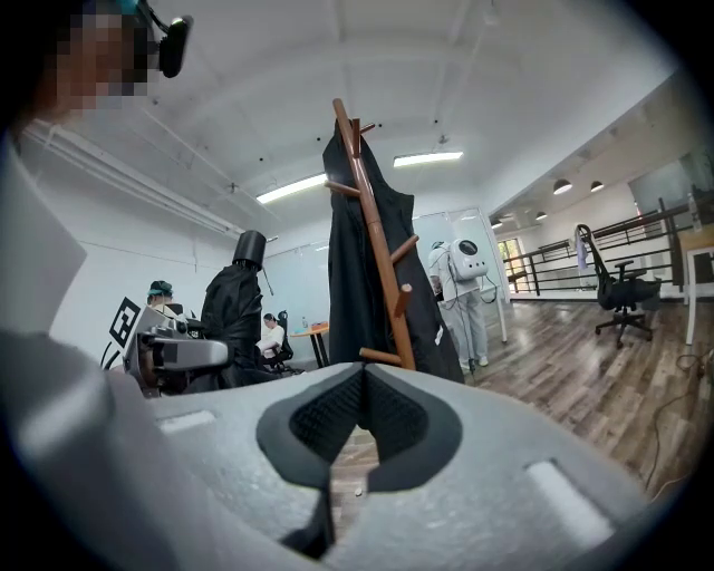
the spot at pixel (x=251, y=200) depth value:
3.0 m
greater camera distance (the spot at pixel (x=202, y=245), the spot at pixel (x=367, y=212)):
the spot at pixel (x=202, y=245)
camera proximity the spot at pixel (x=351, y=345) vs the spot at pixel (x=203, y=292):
the spot at pixel (x=351, y=345)
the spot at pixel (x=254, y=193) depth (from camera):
3.2 m
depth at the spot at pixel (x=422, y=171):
3.3 m
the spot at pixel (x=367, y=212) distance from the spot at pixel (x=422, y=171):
4.0 m
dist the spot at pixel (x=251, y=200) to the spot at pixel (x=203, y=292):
2.0 m
